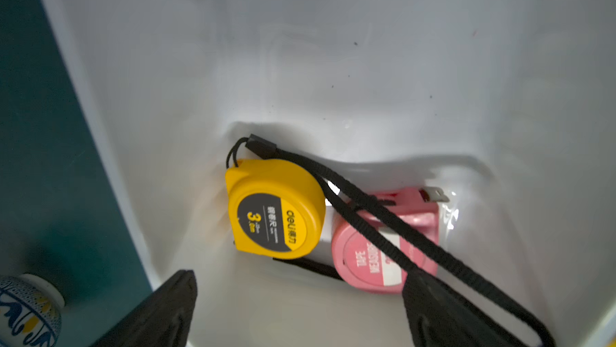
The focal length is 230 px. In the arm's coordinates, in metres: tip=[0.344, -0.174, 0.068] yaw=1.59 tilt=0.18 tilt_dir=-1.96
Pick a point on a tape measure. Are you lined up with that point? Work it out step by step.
Tape measure: pixel (277, 209)
Going straight down, the gripper lands at: (309, 236)
Offset right in the image ≈ -0.017 m
Offset up in the image ≈ 0.014 m
Image right, in the arm's axes = (cos(yaw), sin(yaw)) = (cos(1.59), sin(1.59)) = (-0.019, 1.000)
Image up, in the arm's axes = (-sin(yaw), cos(yaw)) = (-1.000, -0.019)
Move = offset right × image right + offset up × image up = -0.017 × (-0.019, 1.000) + 0.014 × (-1.000, -0.019) = (-0.014, -0.017) m
New position = tip + move = (0.344, -0.174) + (-0.014, -0.017) = (0.330, -0.191) m
Length of the move = √((-0.014)² + (-0.017)²) = 0.022 m
Lined up (within 0.02 m)? 0.022 ≥ 0.02, so no
